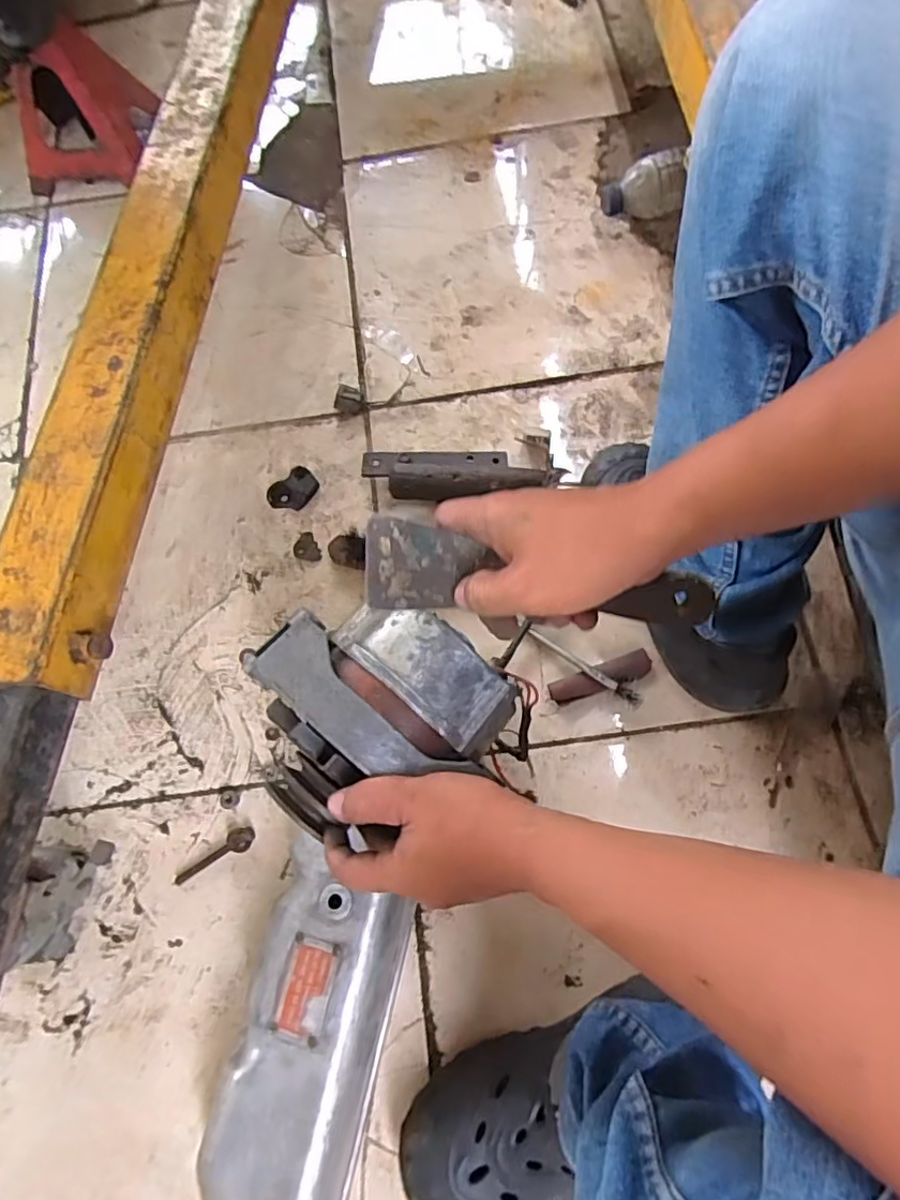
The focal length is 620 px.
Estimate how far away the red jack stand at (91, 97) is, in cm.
78.5
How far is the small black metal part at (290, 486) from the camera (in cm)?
69.1
